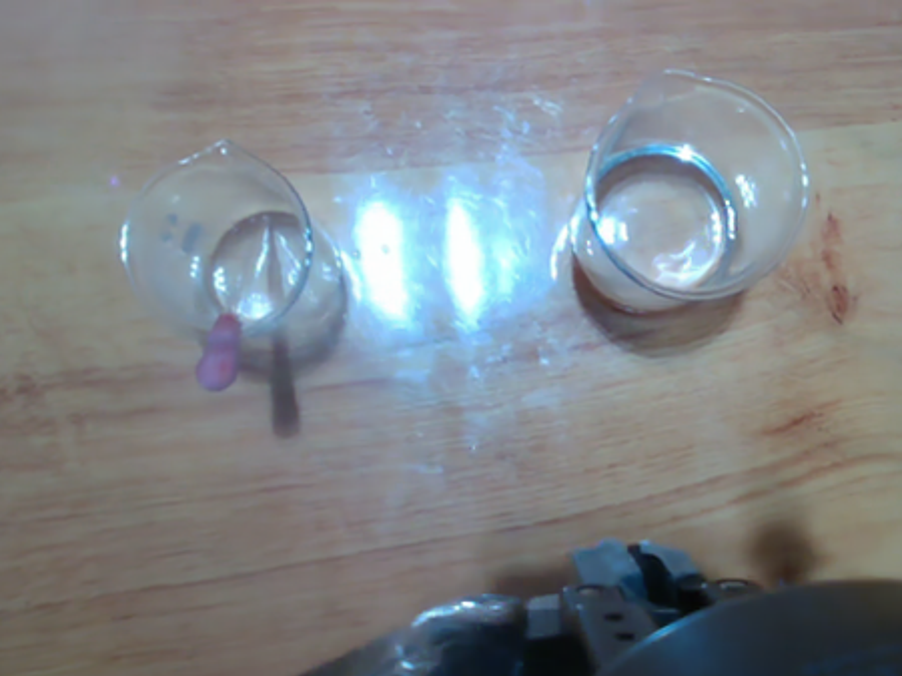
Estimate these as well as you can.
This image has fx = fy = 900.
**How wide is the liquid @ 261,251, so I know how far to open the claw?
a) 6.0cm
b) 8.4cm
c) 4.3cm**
c)

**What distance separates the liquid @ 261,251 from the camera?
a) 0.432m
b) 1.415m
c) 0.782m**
a)

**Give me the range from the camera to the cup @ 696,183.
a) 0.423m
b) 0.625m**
a)

